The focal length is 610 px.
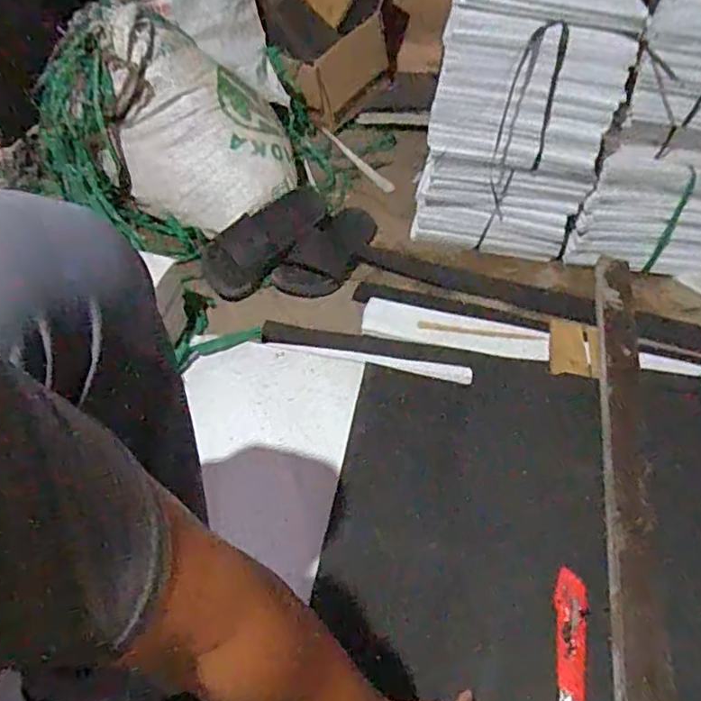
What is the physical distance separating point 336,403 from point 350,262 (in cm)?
32.6

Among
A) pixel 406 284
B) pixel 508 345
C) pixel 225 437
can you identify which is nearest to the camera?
pixel 225 437

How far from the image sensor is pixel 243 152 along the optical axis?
1.064m

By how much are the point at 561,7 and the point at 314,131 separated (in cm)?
57.9

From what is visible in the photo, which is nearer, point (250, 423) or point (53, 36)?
point (250, 423)

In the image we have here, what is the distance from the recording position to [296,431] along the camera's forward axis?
2.714 ft

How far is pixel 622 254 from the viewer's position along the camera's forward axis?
1.074 metres

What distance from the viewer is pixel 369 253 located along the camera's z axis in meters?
1.103

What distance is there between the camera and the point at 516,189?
102.5 centimetres

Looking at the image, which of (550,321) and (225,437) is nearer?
(225,437)

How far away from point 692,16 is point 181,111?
781 millimetres

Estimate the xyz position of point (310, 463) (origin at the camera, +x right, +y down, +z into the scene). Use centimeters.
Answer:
(-5.1, 14.8, 80.0)

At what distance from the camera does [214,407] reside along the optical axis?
840 millimetres

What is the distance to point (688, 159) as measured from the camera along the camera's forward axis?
37.19 inches

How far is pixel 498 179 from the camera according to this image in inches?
39.81

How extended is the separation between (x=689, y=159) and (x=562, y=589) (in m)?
0.717

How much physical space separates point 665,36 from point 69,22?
92.0 cm

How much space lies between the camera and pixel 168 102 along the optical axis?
1032 mm

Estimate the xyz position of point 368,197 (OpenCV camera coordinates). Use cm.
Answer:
(3.7, -29.9, 119.2)

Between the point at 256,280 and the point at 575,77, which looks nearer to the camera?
the point at 575,77

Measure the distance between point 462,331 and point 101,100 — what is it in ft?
2.291

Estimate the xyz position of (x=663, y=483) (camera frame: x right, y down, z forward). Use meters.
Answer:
(0.381, 0.161, 0.712)

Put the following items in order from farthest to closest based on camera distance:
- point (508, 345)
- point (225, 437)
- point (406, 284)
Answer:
point (406, 284) → point (508, 345) → point (225, 437)
